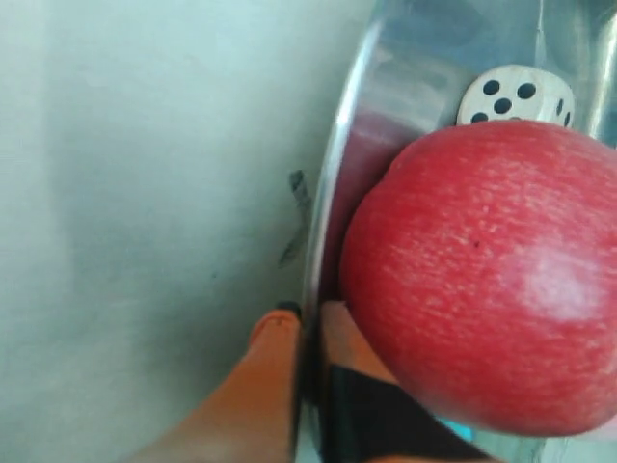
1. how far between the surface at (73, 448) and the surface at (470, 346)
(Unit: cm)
10.5 cm
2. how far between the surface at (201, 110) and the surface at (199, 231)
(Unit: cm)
4.0 cm
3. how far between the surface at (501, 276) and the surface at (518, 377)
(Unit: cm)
2.1 cm
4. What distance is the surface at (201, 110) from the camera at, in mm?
157 mm
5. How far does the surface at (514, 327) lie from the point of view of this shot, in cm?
9.9 cm
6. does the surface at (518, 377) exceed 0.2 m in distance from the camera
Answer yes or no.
No
